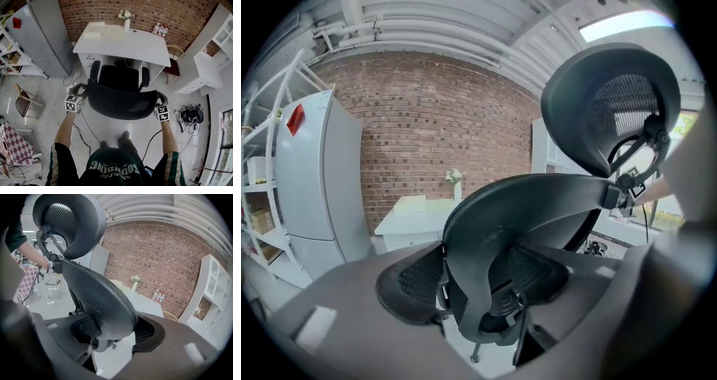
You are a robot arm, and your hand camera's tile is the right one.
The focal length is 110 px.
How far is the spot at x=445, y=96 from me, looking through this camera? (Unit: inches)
About 40.2 in from the camera.
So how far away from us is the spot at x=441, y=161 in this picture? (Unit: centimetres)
It's roughly 113.5 cm from the lens.
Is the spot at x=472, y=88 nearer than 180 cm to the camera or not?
yes
